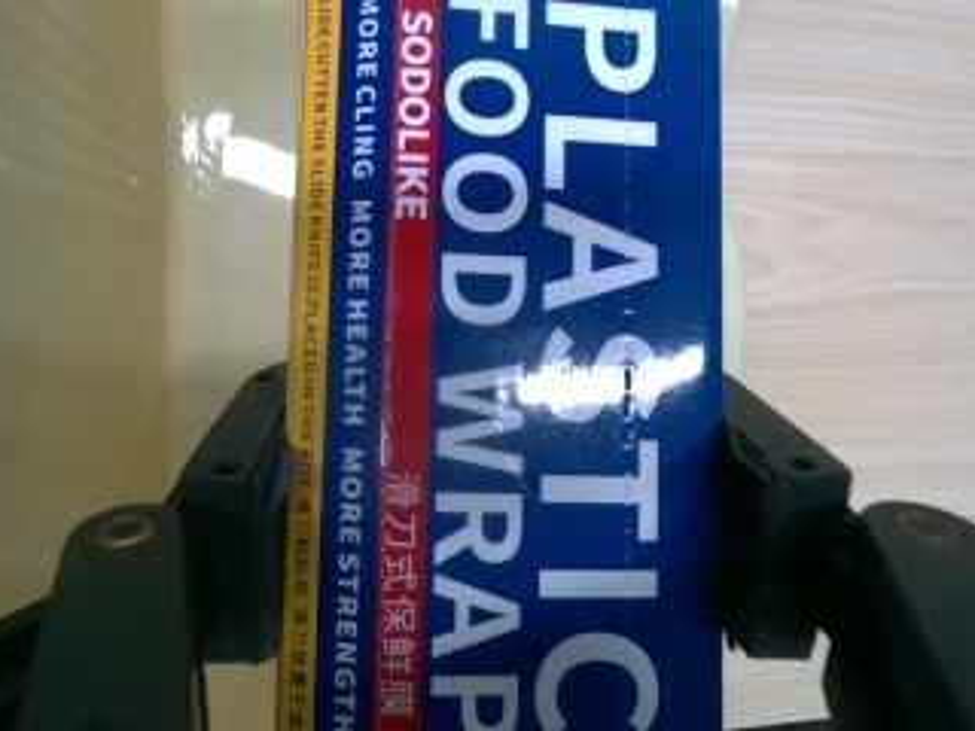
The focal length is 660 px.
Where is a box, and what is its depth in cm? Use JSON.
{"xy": [504, 400], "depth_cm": 8.4}
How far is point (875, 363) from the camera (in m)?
0.32
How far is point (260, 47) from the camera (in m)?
0.26
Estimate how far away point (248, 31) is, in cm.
25.5
